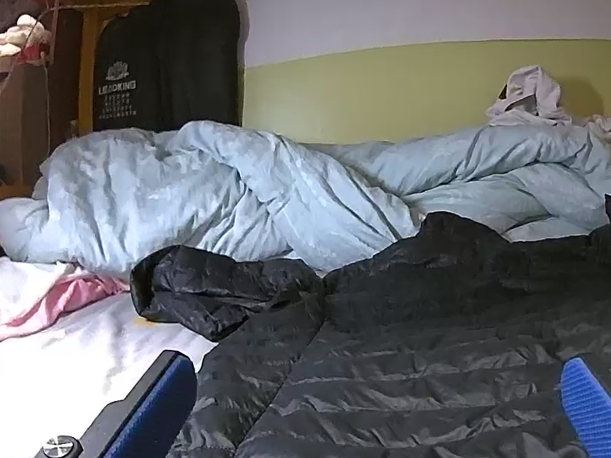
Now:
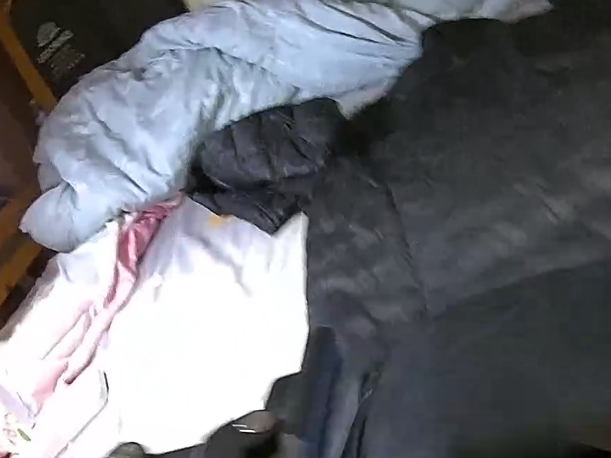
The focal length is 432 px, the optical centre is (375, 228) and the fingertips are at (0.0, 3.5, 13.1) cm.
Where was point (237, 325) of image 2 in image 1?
[80, 412]
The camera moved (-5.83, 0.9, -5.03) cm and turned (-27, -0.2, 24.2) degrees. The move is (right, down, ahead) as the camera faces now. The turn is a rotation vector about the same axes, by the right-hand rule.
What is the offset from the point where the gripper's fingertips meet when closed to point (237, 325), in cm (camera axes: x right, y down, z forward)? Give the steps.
In image 1: (80, 412)
Lens distortion: too large to triangulate
Depth by eye: about 36.4 cm
Right of the camera: about -12.2 cm
Down from the camera: about 8.7 cm
From the fingertips = (right, down, depth) - fingertips = (-12.2, 8.7, 36.4) - (0.0, 3.5, 13.1) = (-12.2, 5.2, 23.3) cm
Between the fingers? no
